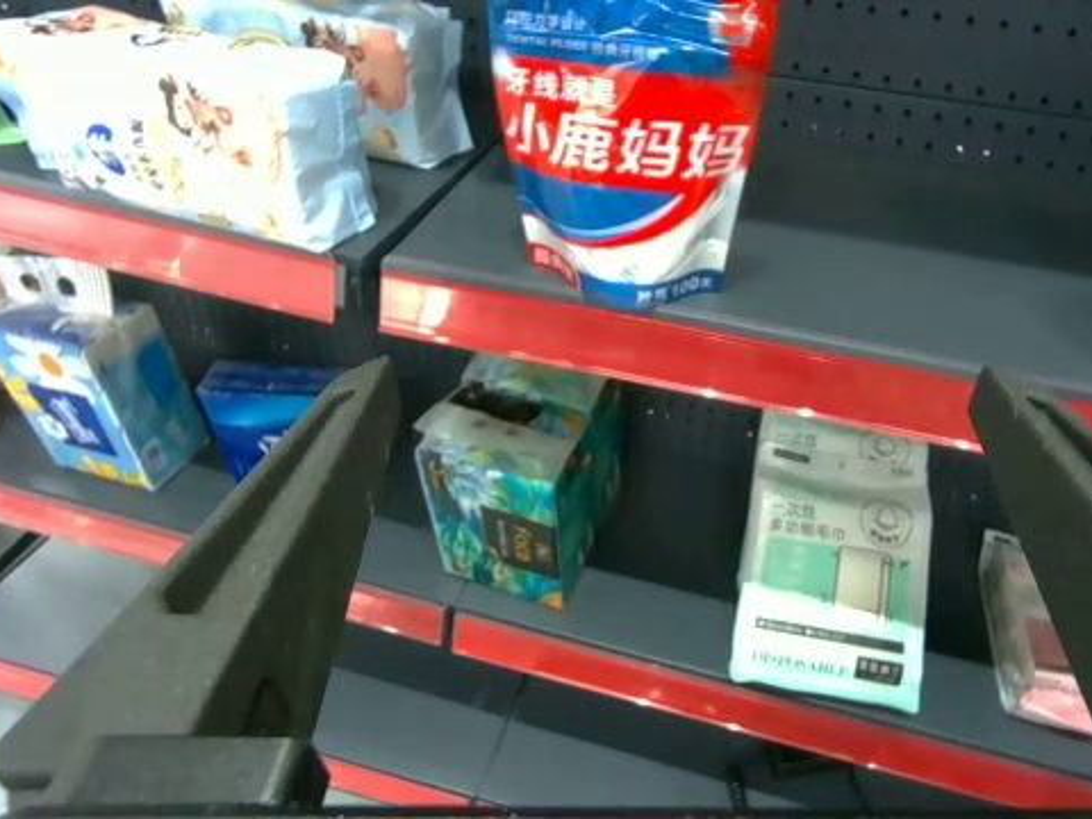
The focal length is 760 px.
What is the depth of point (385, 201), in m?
0.518
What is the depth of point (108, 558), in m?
1.163
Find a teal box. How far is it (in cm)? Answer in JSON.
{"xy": [85, 367], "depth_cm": 69.9}
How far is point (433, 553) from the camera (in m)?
0.761
